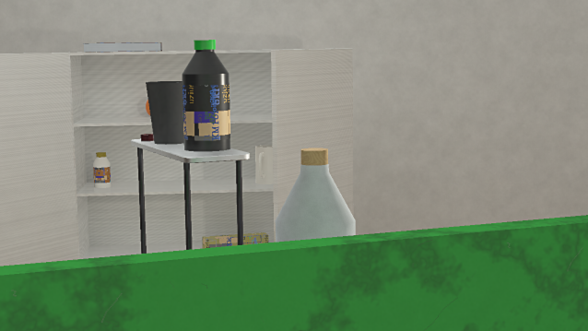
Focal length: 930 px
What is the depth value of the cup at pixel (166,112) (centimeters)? 137 centimeters from the camera.
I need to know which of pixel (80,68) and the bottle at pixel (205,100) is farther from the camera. Pixel (80,68) is the more distant one.
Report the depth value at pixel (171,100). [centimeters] Roughly 137 centimeters from the viewpoint.
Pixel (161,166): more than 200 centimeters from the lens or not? Yes
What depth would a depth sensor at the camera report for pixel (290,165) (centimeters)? Depth: 247 centimeters.
